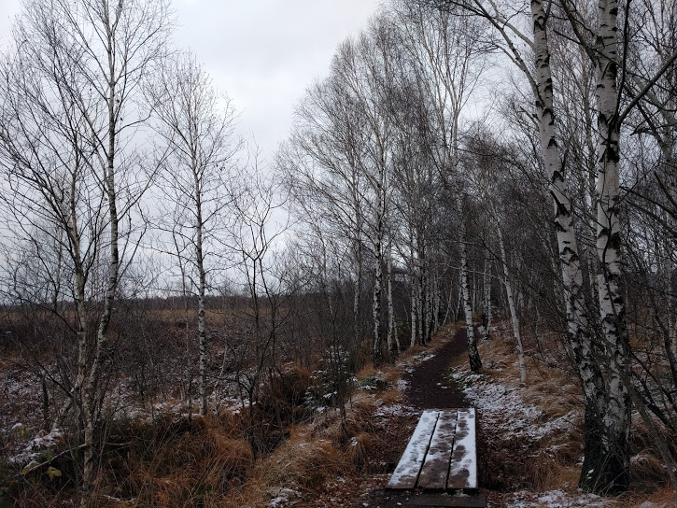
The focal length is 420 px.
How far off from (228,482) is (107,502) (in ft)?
4.26

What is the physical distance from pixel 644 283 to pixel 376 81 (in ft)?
41.3

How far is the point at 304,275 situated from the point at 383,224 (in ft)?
17.3

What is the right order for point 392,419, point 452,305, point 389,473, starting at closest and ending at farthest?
point 389,473, point 392,419, point 452,305

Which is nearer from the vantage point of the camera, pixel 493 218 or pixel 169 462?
pixel 169 462

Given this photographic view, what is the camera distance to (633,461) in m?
4.44

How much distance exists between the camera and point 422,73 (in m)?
12.9

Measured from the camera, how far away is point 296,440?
6.23 meters

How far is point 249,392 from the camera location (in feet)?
20.0

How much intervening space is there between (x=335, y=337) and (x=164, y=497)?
3.39 meters

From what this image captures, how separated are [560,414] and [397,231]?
35.5ft

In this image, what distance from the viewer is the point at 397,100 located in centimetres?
1328

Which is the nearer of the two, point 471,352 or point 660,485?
point 660,485

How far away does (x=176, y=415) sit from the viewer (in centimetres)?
737

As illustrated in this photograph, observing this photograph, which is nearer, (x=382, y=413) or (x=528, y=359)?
(x=382, y=413)

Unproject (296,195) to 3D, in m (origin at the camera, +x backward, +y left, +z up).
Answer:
(-14.07, 1.39, 1.93)

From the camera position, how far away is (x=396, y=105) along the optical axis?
13.3 meters

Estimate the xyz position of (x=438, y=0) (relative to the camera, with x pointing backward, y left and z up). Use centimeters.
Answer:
(-510, -120, 304)

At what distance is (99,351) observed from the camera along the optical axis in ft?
17.7

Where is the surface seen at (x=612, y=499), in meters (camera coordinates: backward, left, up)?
(-3.62, -2.33, -2.09)

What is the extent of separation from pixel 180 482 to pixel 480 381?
7441mm

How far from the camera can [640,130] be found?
298 centimetres

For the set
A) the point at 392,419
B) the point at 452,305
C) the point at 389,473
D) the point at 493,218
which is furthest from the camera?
the point at 452,305
